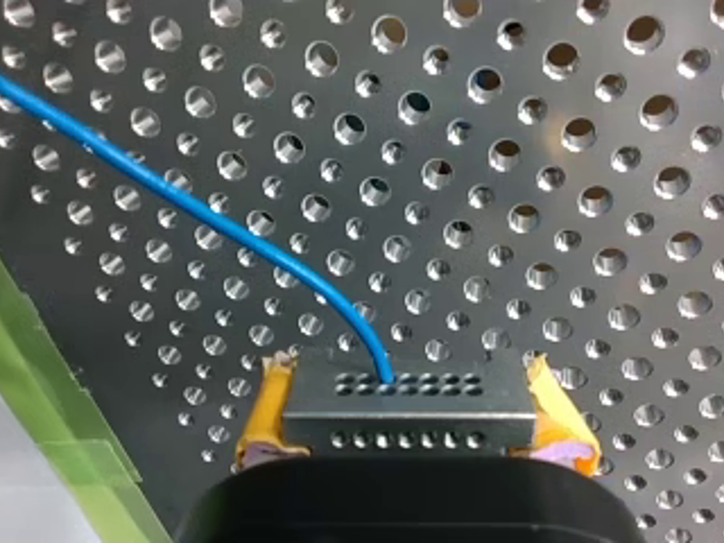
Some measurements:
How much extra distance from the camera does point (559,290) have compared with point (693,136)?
3.1 centimeters

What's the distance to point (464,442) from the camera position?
10.9 centimeters

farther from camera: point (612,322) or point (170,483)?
point (170,483)

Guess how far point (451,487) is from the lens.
7.9 centimeters

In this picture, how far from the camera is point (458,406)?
11.0 centimeters

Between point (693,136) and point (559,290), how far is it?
5.7 centimeters

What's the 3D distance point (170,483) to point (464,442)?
22.2 centimeters

